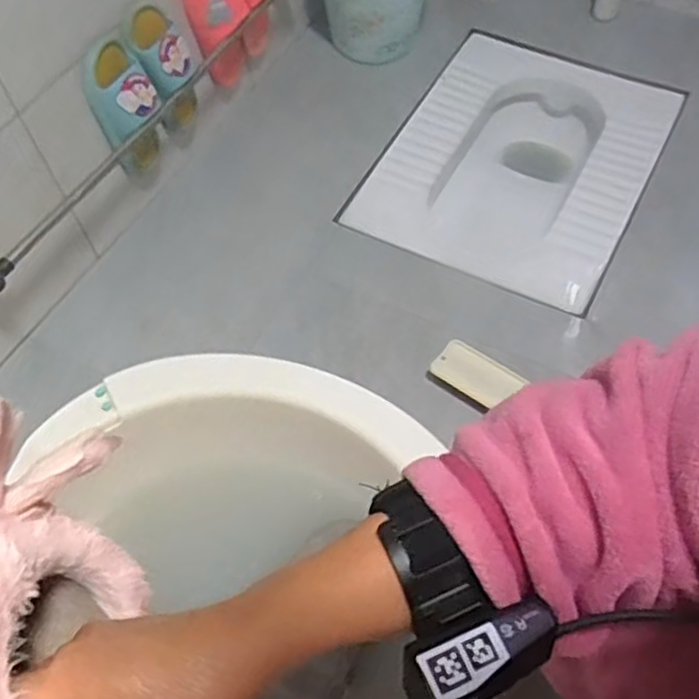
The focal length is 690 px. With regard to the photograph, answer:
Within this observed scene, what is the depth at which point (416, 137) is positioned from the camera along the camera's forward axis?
127.5 cm

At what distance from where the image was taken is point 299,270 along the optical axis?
1.132 meters

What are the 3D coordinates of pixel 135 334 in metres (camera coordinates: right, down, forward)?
(-0.326, -0.021, 1.076)

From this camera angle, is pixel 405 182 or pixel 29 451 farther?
pixel 405 182

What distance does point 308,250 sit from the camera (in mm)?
1149

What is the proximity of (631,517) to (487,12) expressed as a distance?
140.4 cm

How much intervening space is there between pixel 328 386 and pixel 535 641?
46.6cm

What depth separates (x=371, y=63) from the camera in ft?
4.413

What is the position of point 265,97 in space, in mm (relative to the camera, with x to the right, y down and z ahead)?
(-146, -443, 1267)

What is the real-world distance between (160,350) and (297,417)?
40.7 centimetres

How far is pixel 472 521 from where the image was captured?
0.296m

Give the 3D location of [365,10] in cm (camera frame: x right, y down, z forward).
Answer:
(3.1, -59.4, 126.1)

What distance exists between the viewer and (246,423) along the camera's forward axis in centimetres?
75.9

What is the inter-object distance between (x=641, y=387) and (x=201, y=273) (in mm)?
927

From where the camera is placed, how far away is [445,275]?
106.2cm

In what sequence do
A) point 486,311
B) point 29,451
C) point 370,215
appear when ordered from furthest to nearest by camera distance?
point 370,215, point 486,311, point 29,451

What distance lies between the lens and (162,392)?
2.442 feet

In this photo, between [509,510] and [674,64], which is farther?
[674,64]

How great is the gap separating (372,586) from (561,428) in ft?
0.367

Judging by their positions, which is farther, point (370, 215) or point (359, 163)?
point (359, 163)

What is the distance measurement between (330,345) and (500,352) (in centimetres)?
25.0

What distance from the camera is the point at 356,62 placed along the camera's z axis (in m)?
1.344

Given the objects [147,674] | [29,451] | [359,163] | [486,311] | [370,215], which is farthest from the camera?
[359,163]
